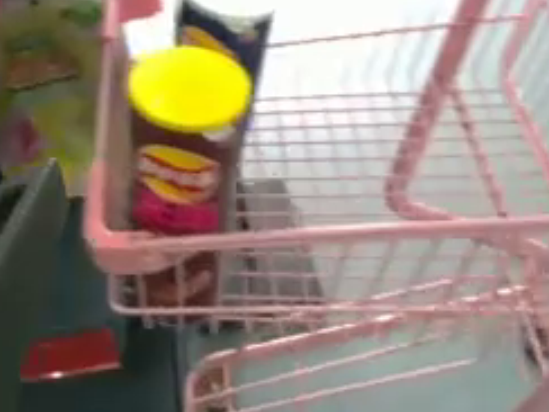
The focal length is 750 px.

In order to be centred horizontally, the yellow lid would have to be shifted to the right.
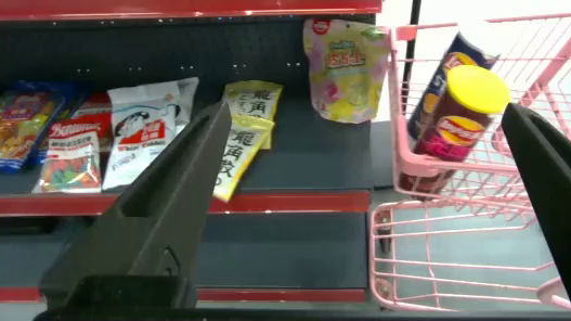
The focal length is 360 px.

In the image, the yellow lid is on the right.
